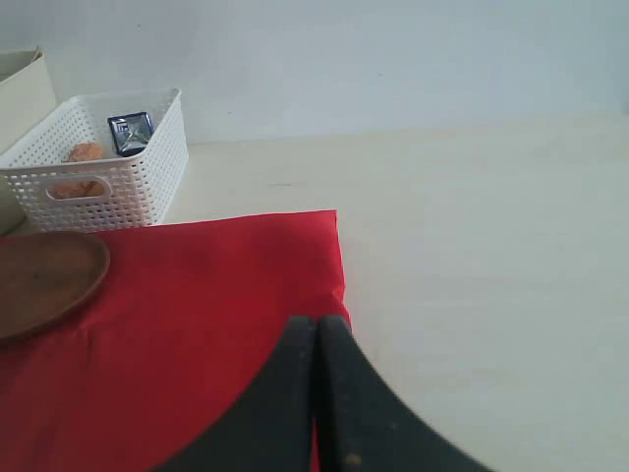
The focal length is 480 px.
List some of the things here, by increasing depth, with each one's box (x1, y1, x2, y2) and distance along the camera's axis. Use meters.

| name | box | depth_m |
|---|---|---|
| red cloth | [0, 211, 348, 472] | 0.375 |
| brown plate | [0, 232, 110, 344] | 0.434 |
| white plastic basket | [0, 88, 188, 232] | 0.478 |
| brown potato | [85, 181, 105, 197] | 0.479 |
| beige box | [0, 49, 56, 234] | 0.555 |

